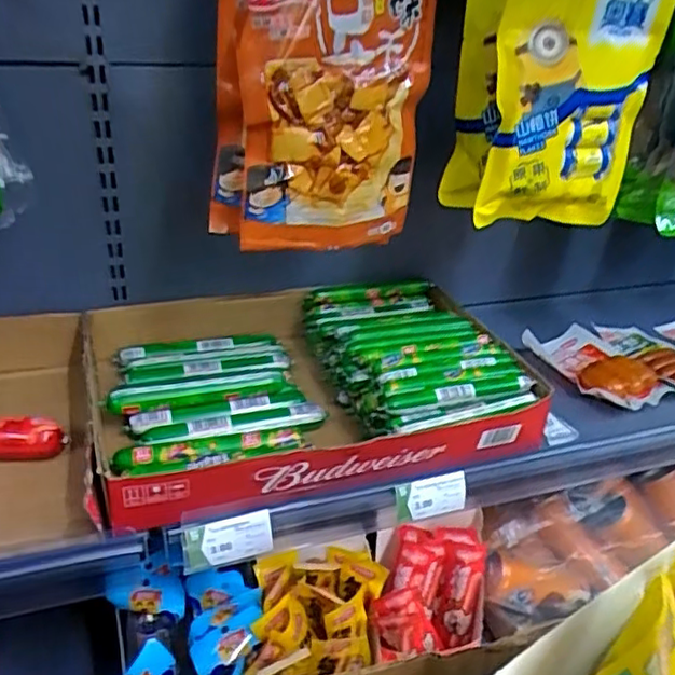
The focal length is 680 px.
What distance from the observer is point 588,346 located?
33.65 inches

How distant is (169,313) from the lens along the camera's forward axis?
0.772 m

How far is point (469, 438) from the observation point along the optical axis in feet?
2.026

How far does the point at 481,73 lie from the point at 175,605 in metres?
0.577

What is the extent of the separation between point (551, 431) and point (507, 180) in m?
0.264

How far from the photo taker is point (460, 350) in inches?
27.28

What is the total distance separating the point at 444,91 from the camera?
605mm

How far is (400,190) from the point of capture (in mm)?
582

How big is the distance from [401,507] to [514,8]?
43.4 cm

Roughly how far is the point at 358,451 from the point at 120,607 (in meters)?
0.289

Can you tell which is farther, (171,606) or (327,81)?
(171,606)

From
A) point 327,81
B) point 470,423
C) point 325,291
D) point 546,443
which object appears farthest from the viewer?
point 325,291

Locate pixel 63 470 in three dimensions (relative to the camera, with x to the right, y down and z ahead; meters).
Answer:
(-0.243, 0.118, 0.603)

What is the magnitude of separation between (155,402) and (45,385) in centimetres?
17.6

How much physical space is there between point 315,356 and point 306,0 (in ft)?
1.339

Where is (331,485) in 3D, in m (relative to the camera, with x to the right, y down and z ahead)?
(-0.005, 0.129, 0.593)

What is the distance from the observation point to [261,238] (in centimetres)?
54.0

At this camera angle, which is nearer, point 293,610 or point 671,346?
point 293,610

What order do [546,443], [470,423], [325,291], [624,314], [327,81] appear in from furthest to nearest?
[624,314] → [325,291] → [546,443] → [470,423] → [327,81]

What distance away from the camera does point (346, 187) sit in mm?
540

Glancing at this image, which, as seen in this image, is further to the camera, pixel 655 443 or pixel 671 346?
pixel 671 346

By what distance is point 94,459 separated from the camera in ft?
1.737

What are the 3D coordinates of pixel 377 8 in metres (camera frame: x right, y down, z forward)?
(0.029, -0.239, 0.493)
